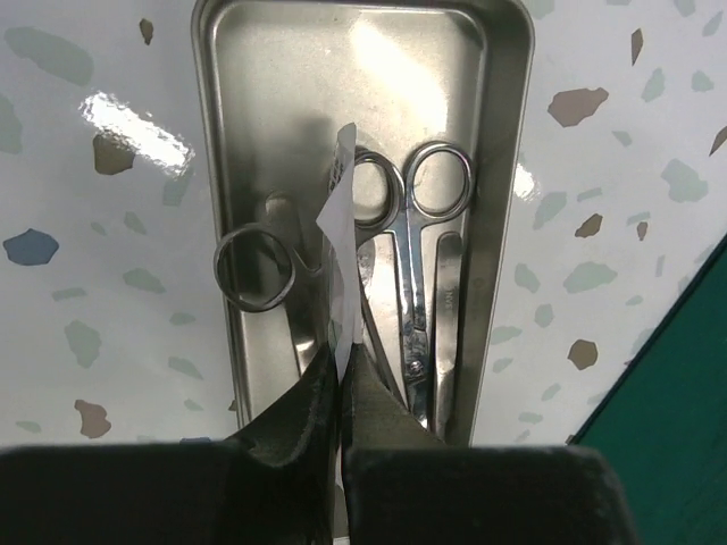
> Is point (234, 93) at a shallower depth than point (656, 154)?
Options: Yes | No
Yes
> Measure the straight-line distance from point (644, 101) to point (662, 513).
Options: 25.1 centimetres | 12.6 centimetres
25.1 centimetres
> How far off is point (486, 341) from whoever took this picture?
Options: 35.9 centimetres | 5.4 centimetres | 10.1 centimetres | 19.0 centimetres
19.0 centimetres
